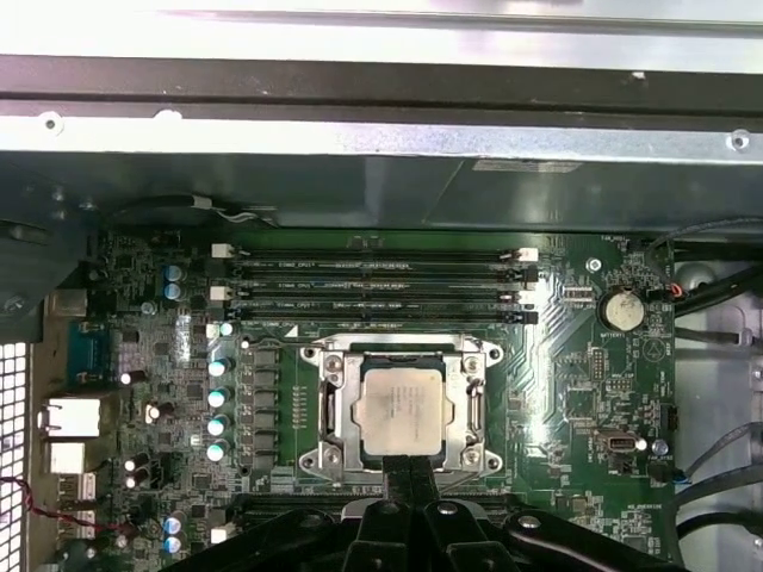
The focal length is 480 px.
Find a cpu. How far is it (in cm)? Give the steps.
Pixel: (405, 410)
Edge pixels: (353, 411), (444, 411)
Size in the image = 444 − 353 = 91 px
Real size ≈ 4.4 cm
Distance = focal length × real size / size in the image = 480 × 4.4 / 91 = 23.2 cm
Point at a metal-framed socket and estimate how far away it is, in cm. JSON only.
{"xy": [328, 410], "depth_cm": 23.5}
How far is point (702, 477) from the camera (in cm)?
25.7
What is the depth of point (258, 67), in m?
0.091
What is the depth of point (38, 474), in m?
0.205
